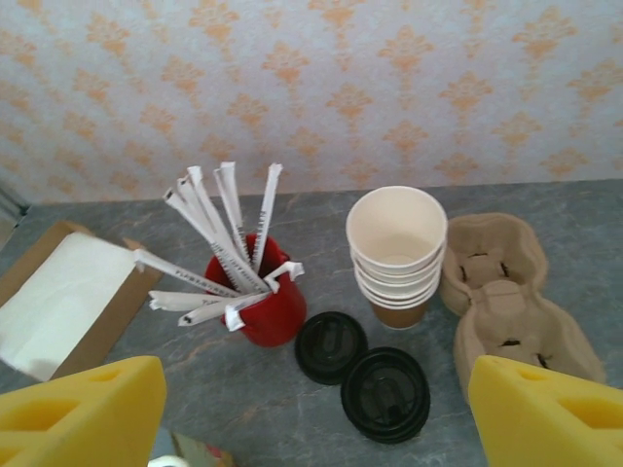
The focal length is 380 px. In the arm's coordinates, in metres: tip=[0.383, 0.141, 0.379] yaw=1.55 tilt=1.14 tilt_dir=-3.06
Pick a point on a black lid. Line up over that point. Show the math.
Black lid: at (332, 340)
Going straight down, the gripper lands: below the image
Error right in the image: about -0.052 m
Error up in the image: about 0.153 m
Image right, in the arm's axes = (cos(yaw), sin(yaw)) = (cos(1.55), sin(1.55)) = (0.021, 1.000)
Image up, in the arm's axes = (-sin(yaw), cos(yaw)) = (-1.000, 0.021)
Move = error right * image right + error up * image up = -0.052 * (0.021, 1.000) + 0.153 * (-1.000, 0.021) = (-0.154, -0.049) m
Goal = tip + move = (0.383, 0.141) + (-0.154, -0.049) = (0.229, 0.092) m
Distance to move = sqrt((-0.154)^2 + (-0.049)^2) = 0.162 m
Lined up before moving (within 0.02 m)? 0.162 >= 0.02, so no
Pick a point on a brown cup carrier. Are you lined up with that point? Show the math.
Brown cup carrier: at (494, 271)
Going straight down, the gripper lands: below the image
Error right in the image: about 0.143 m
Error up in the image: about 0.203 m
Image right, in the arm's axes = (cos(yaw), sin(yaw)) = (cos(1.55), sin(1.55)) = (0.021, 1.000)
Image up, in the arm's axes = (-sin(yaw), cos(yaw)) = (-1.000, 0.021)
Move = error right * image right + error up * image up = 0.143 * (0.021, 1.000) + 0.203 * (-1.000, 0.021) = (-0.200, 0.147) m
Goal = tip + move = (0.383, 0.141) + (-0.200, 0.147) = (0.183, 0.288) m
Distance to move = sqrt((-0.200)^2 + 0.147^2) = 0.248 m
Lined up (within 0.02 m)? 0.248 >= 0.02, so no
